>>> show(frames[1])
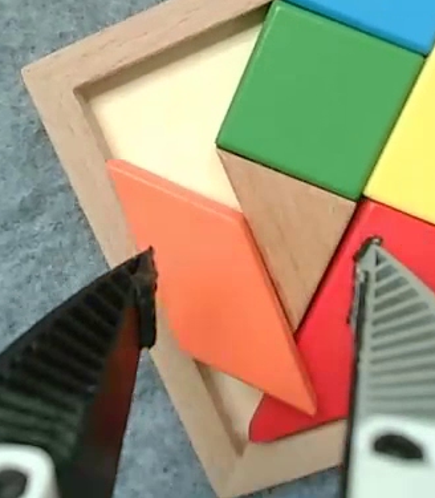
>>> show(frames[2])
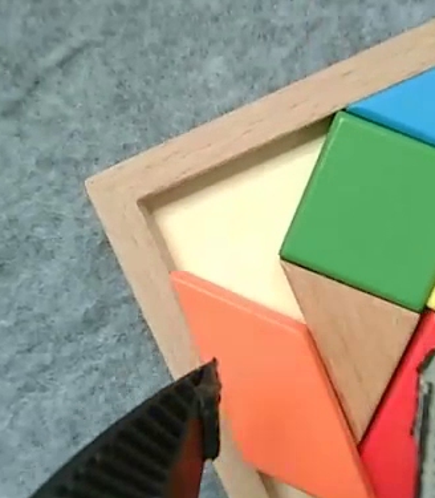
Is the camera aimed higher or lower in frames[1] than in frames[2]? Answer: lower
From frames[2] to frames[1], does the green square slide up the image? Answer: yes
